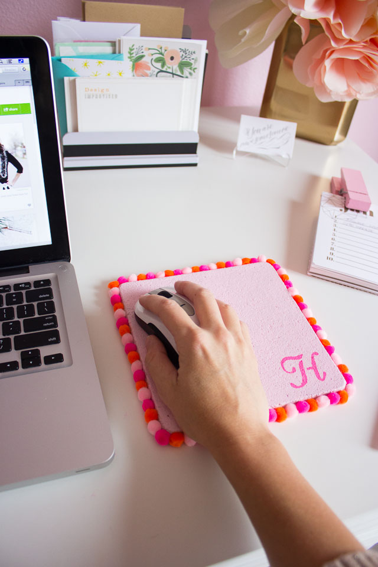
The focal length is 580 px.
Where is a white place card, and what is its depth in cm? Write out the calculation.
Position in the image: (267, 137)
Opposite edges: (238, 130), (293, 143)
Apparent size = √((293 - 238)² + (143 - 130)²) = 57 px
Actual size ≈ 8.3 cm
Depth = focal length × actual size / apparent size = 580 × 8.3 / 57 = 84.5 cm
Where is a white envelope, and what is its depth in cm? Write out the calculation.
Position in the image: (91, 31)
Opposite edges: (52, 31), (140, 30)
Apparent size = √((140 - 52)² + (31 - 30)²) = 88 px
Actual size ≈ 11.2 cm
Depth = focal length × actual size / apparent size = 580 × 11.2 / 88 = 73.8 cm
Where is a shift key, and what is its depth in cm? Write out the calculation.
Position in the image: (36, 339)
Opposite edges: (14, 344), (59, 335)
Apparent size = √((59 - 14)² + (344 - 335)²) = 46 px
Actual size ≈ 4.2 cm
Depth = focal length × actual size / apparent size = 580 × 4.2 / 46 = 53.0 cm
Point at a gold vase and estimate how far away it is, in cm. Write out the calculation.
Position in the image: (301, 95)
Opposite edges: (275, 42), (332, 144)
Apparent size = √((332 - 275)² + (144 - 42)²) = 117 px
Actual size ≈ 18.2 cm
Depth = focal length × actual size / apparent size = 580 × 18.2 / 117 = 90.2 cm
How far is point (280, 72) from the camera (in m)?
0.886
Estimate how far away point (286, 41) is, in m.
0.858
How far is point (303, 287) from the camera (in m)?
0.665
